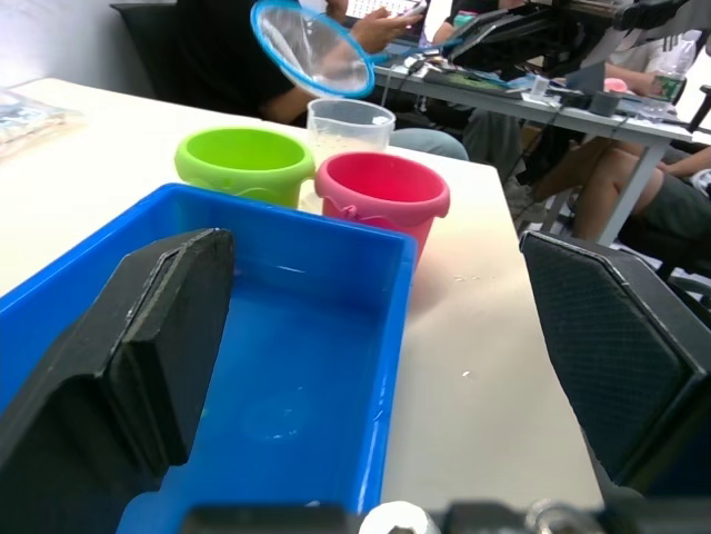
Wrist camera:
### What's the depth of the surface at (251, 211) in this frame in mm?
317

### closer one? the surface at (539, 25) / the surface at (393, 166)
surface at (539, 25)

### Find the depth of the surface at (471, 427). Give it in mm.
269

